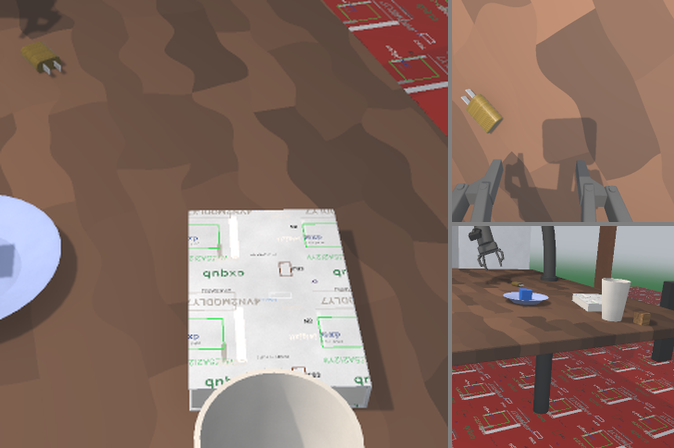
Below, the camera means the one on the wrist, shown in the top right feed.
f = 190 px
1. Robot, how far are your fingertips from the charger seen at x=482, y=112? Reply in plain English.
Approximately 0.111 m.
